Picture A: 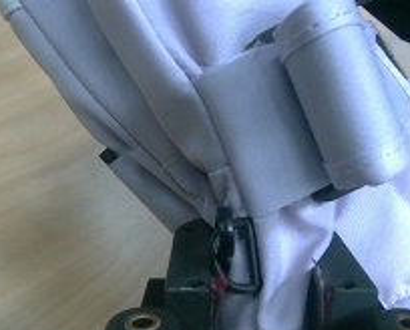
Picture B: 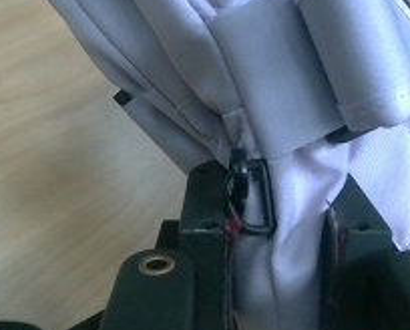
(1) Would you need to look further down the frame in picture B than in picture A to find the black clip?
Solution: No.
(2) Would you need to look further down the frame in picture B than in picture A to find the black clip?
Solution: No.
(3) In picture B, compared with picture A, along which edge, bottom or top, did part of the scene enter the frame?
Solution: Bottom.
